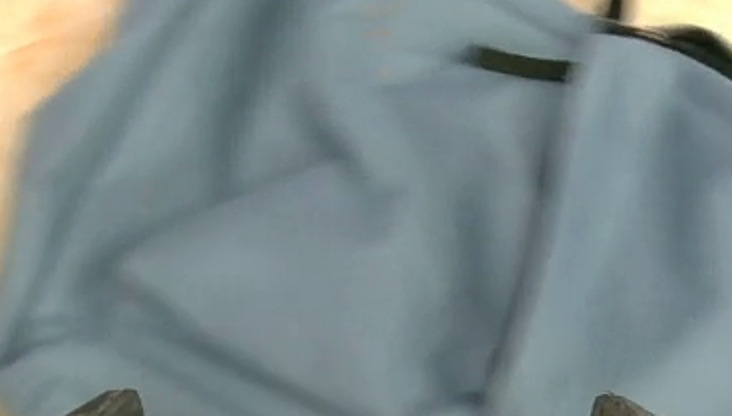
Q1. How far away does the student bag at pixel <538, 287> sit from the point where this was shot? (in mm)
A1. 334 millimetres

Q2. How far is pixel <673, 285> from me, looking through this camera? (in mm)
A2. 367 millimetres

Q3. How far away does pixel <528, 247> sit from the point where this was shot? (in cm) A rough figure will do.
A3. 35 centimetres

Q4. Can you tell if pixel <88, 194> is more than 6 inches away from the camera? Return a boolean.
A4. true

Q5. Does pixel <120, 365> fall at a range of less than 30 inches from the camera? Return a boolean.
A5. true

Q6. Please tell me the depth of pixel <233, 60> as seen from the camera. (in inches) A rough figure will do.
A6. 15 inches

